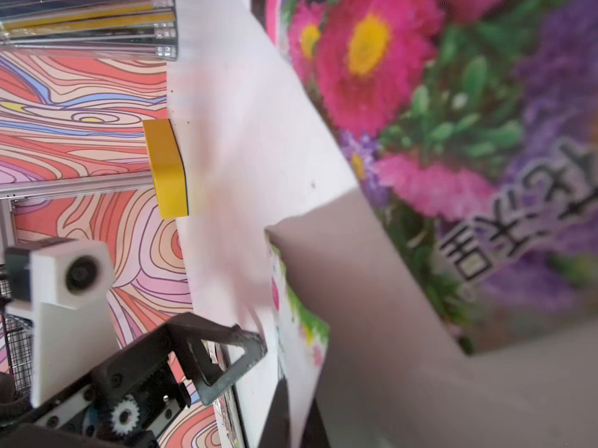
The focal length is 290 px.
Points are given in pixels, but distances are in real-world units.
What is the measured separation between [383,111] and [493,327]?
0.04 metres

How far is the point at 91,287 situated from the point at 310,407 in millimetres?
171

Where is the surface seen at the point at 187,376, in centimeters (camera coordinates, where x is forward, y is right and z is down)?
(22.8, -9.0, 11.5)

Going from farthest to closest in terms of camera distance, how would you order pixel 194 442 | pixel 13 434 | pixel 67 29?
pixel 194 442 > pixel 67 29 > pixel 13 434

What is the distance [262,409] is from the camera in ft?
0.77

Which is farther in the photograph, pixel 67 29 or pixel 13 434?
pixel 67 29

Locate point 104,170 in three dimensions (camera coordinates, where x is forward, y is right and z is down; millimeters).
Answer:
(755, -512, -130)

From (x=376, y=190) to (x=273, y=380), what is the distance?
16.9 cm

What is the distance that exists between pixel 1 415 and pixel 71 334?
6.7cm

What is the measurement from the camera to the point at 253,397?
0.26 meters

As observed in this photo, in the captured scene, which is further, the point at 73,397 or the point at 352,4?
the point at 73,397

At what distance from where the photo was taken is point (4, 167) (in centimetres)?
62.9

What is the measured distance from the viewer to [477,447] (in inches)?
2.36

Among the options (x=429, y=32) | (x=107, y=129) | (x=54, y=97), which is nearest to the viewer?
(x=429, y=32)

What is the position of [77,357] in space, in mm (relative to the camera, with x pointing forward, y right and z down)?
(180, -141, 80)

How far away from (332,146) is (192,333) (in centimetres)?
19.3

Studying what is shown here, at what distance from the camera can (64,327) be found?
173 mm

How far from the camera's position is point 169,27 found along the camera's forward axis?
28.4 centimetres

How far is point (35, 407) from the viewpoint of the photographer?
15.9 centimetres

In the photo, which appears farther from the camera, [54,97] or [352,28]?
[54,97]

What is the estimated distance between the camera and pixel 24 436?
127 millimetres

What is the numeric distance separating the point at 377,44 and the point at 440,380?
0.07m

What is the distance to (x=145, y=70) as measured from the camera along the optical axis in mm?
463
